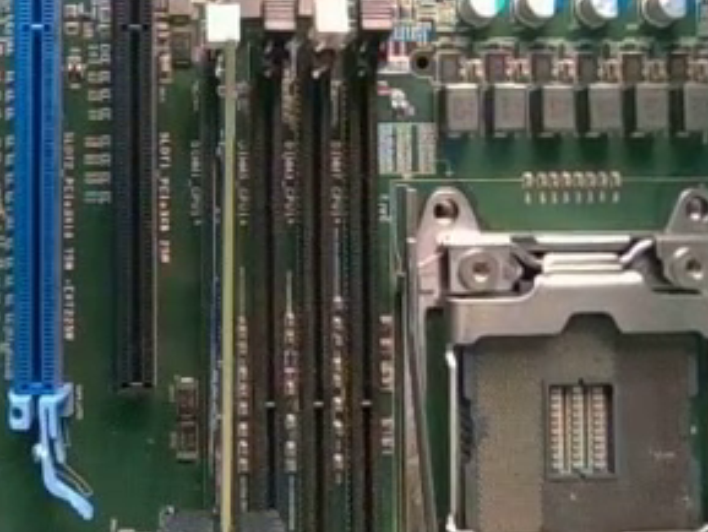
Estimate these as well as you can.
**Let me know the depth of the surface at [150, 221]. A rough figure will do. Answer in a sentence.**
The distance between the camera and the surface at [150, 221] comes out to 199 millimetres.

**Depth to the empty CPU socket seen at [584, 418], please. A rough figure will do. Answer in a sentence.**
Measured from the camera, the empty CPU socket seen at [584, 418] is 223 millimetres away.

**Using depth, how far is the empty CPU socket seen at [584, 418] from the surface at [420, 6]? A rough figure will do. Answer in a sentence.**
The 3D distance between the empty CPU socket seen at [584, 418] and the surface at [420, 6] comes to 96 millimetres.

**What's the depth to the surface at [140, 378]? A rough figure will do. Answer in a sentence.**
The photo places the surface at [140, 378] at a depth of 197 millimetres.

**Work out how far the surface at [461, 42] is from the camera's viewpoint. A rough figure will do. Answer in a sentence.**
The estimated depth of the surface at [461, 42] from the camera is 215 millimetres.

**Distance of the surface at [309, 170] relative to the surface at [256, 150]? A rough figure will do. Reply in plain English.**
Straight-line distance, the surface at [256, 150] to the surface at [309, 170]: 12 millimetres.

